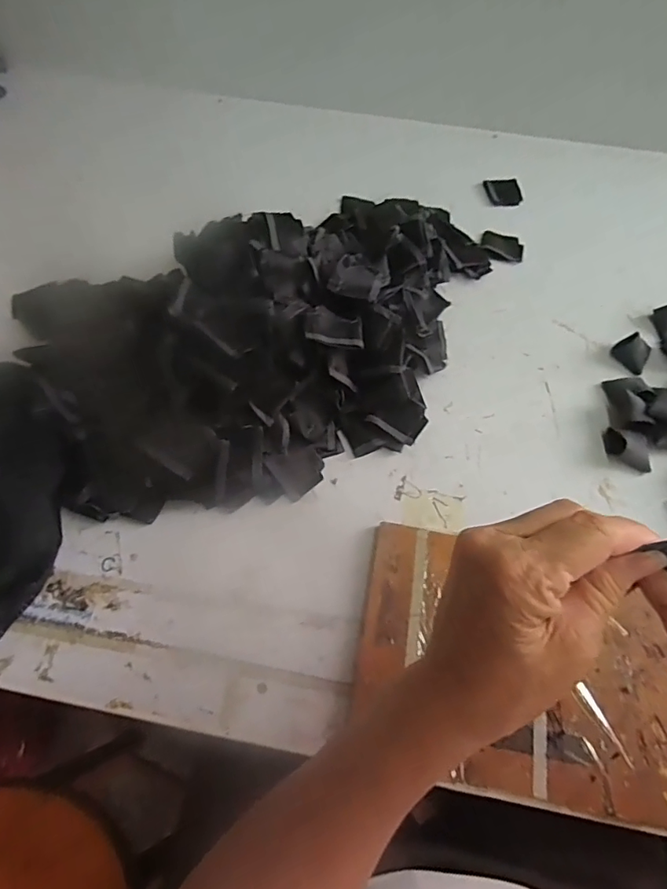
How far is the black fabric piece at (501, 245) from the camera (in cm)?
64.8
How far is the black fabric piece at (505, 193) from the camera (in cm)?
70.4
